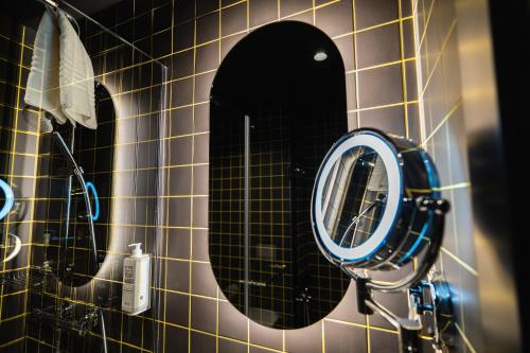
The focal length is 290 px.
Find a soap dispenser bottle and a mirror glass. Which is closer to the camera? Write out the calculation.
Soap dispenser bottle: at (136, 281), depth ≈ 92.4 cm
Mirror glass: at (277, 172), depth ≈ 83.7 cm
Compare the depths: 83.7 < 92.4
Answer: mirror glass
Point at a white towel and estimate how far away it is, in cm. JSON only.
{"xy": [62, 73], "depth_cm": 82.8}
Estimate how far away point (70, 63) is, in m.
0.847
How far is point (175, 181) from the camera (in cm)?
98.7
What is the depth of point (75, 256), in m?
0.936
